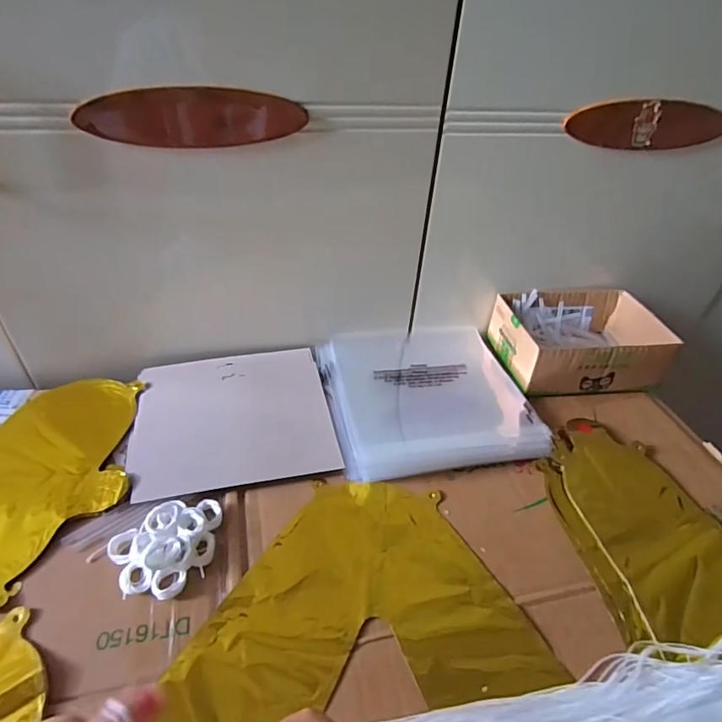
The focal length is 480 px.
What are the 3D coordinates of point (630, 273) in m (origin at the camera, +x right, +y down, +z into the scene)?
(0.388, -0.126, 0.697)

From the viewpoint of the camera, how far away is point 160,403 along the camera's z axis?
1.724 ft

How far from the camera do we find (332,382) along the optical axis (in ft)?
1.830

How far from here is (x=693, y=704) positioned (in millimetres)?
325

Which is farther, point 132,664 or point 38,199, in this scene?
point 38,199

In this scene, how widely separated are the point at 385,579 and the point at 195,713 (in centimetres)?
15.8

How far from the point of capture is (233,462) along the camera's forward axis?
48.0cm

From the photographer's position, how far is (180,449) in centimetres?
47.9

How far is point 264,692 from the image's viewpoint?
12.94 inches

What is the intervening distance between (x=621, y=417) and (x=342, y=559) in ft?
1.216

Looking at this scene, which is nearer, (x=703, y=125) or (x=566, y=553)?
(x=566, y=553)

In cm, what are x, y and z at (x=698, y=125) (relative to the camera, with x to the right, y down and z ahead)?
(38.0, -26.5, 54.4)

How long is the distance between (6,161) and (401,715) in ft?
1.801

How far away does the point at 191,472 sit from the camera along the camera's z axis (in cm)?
46.3

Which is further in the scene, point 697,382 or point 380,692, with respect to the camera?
point 697,382

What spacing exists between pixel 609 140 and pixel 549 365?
0.828ft

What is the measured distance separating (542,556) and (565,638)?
6.6cm

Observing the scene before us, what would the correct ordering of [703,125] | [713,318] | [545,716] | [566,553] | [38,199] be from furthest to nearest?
[713,318] > [703,125] > [38,199] > [566,553] > [545,716]

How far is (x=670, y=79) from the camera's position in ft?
2.017

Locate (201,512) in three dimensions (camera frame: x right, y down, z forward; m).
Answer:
(-0.140, 0.132, 0.423)

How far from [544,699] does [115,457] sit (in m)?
0.418

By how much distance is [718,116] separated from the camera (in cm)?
53.4

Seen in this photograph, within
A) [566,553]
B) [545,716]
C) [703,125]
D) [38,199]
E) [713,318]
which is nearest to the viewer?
[545,716]
